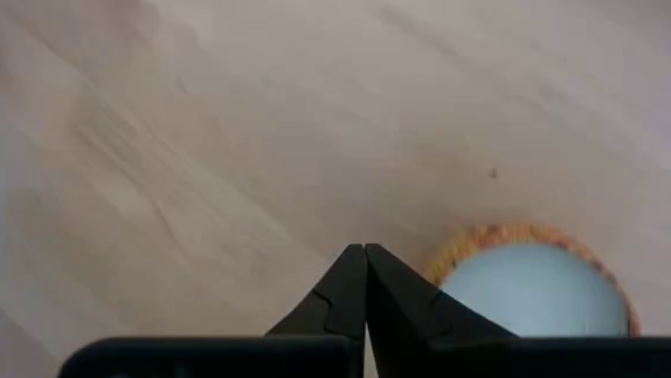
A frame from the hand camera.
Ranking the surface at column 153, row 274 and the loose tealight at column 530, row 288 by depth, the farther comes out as the surface at column 153, row 274.
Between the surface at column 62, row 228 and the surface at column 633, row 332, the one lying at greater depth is the surface at column 62, row 228.
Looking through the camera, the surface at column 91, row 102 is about 0.187 metres away.
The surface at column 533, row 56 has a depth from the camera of 0.142 metres.
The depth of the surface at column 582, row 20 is 0.138 metres.
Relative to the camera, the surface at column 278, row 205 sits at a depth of 0.168 metres.
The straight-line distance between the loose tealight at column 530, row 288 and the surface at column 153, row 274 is 0.168 metres.
